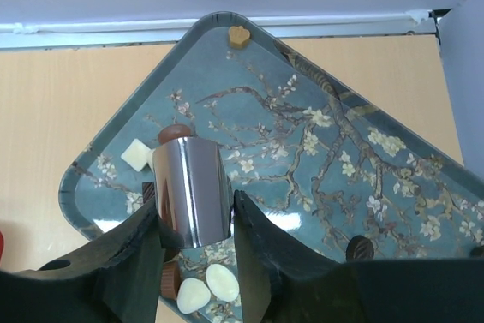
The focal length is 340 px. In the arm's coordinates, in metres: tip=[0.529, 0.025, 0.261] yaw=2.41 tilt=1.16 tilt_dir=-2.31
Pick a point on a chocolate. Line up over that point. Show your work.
Chocolate: at (171, 280)
Where the gripper would land: (200, 200)
Offset right in the picture: about -0.031 m
Offset up in the picture: about -0.046 m
Picture right, in the arm's axes = (cos(yaw), sin(yaw)) = (cos(2.41), sin(2.41)) = (-0.744, 0.668)
Picture up, in the arm's axes = (-sin(yaw), cos(yaw)) = (-0.668, -0.744)
Move = offset right * picture right + offset up * picture up = -0.031 * (-0.744, 0.668) + (-0.046) * (-0.668, -0.744) = (0.054, 0.014) m
New position = tip + move = (0.529, 0.025) + (0.054, 0.014) = (0.583, 0.039) m
Length of the move = sqrt(0.054^2 + 0.014^2) = 0.056 m
Lined up already (within 0.02 m)? 0.056 >= 0.02, so no
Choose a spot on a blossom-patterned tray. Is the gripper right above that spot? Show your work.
Blossom-patterned tray: at (335, 171)
Where the gripper would land: (200, 200)
Offset right in the picture: about 0.147 m
Offset up in the picture: about 0.066 m
Picture right, in the arm's axes = (cos(yaw), sin(yaw)) = (cos(2.41), sin(2.41)) = (-0.744, 0.668)
Picture up, in the arm's axes = (-sin(yaw), cos(yaw)) = (-0.668, -0.744)
Move = offset right * picture right + offset up * picture up = 0.147 * (-0.744, 0.668) + 0.066 * (-0.668, -0.744) = (-0.153, 0.049) m
New position = tip + move = (0.529, 0.025) + (-0.153, 0.049) = (0.376, 0.074) m
Length of the move = sqrt((-0.153)^2 + 0.049^2) = 0.161 m
Lined up (within 0.02 m)? 0.161 >= 0.02, so no
